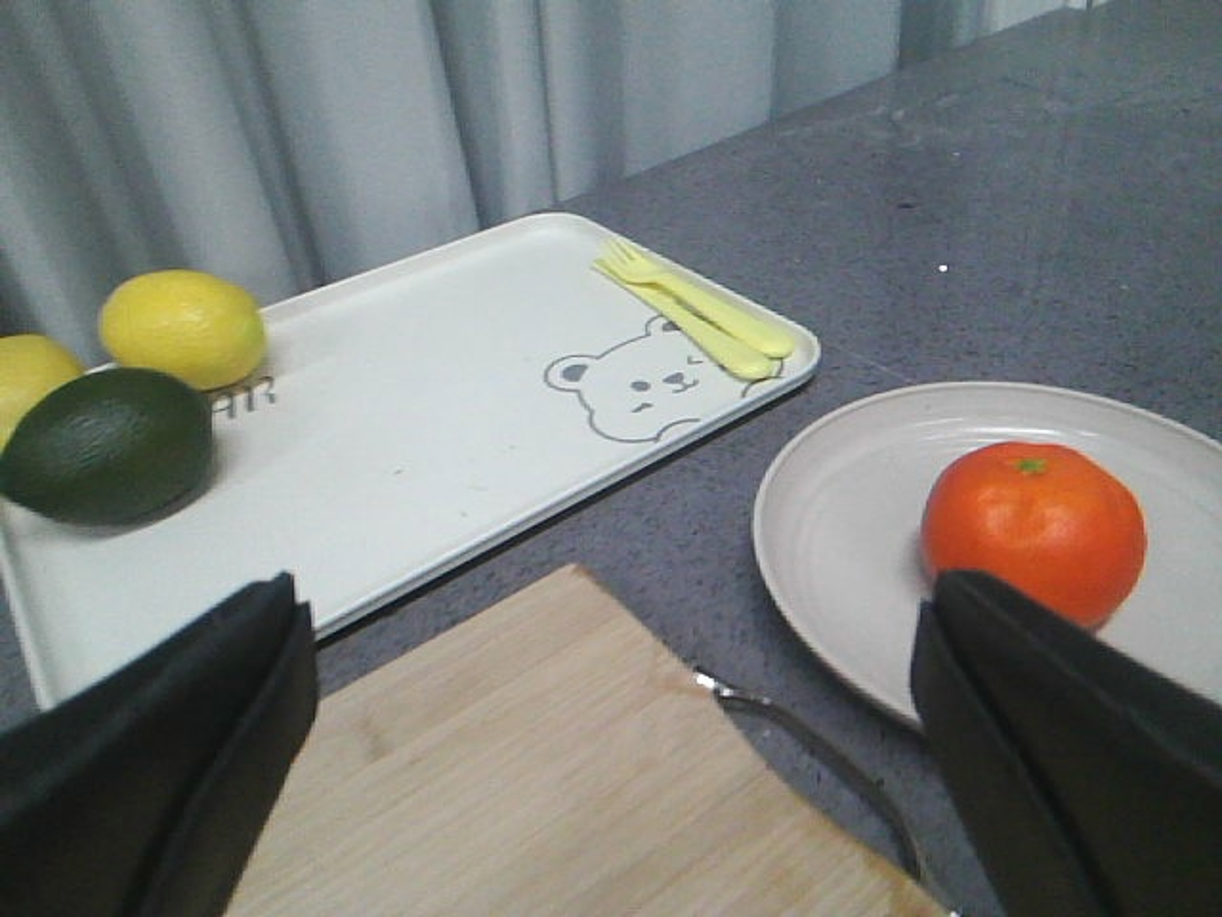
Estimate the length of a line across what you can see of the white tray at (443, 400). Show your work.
Physical size ≈ 34.5 cm
Opposite edges: (15, 620), (631, 294)
Size in the image = sqrt((631 - 15)^2 + (620 - 294)^2) = 697 px
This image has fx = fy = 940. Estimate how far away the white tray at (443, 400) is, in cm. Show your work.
Depth = focal length * physical size / size in the image = 940 * 34.5 / 697 = 46.5 cm
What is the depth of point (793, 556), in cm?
36.8
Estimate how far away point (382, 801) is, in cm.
28.6
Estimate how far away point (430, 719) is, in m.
0.31
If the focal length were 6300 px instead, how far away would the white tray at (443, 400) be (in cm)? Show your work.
Depth = focal length * physical size / size in the image = 6300 * 34.5 / 697 = 311.8 cm
